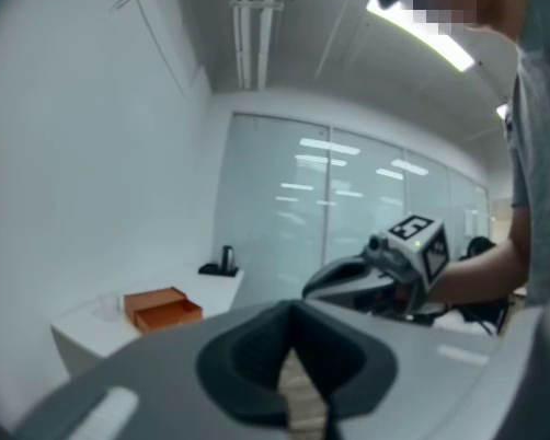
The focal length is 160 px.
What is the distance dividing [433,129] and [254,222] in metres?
3.168

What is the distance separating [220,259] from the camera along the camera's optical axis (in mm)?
1310

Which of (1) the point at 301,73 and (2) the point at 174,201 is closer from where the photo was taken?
(2) the point at 174,201

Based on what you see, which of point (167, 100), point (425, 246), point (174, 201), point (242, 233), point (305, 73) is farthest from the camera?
point (305, 73)

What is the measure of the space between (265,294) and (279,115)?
1.869 m

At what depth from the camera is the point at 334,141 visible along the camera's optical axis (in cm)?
166.4

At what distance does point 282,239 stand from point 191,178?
103.5cm

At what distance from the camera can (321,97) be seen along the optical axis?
5.530 ft

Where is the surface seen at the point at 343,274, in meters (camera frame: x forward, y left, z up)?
(0.221, -0.098, -0.079)

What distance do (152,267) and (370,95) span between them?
10.027 feet

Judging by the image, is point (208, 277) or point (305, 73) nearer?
point (208, 277)

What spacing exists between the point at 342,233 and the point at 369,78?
2.382 m

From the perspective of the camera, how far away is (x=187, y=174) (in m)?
1.395

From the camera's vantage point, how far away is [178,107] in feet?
3.430

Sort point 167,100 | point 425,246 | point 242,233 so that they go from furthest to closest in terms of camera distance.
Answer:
point 242,233, point 167,100, point 425,246

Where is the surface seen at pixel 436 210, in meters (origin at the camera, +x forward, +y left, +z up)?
(1.735, -2.278, 0.139)

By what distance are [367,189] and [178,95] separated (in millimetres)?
1987

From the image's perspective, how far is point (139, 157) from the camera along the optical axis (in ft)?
2.580

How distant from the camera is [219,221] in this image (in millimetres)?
1531

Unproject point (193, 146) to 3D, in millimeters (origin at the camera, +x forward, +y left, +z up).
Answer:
(1415, 773, 691)

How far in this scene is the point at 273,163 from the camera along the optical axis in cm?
160.0

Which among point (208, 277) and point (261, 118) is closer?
point (208, 277)

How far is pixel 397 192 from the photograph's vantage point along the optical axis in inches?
66.59
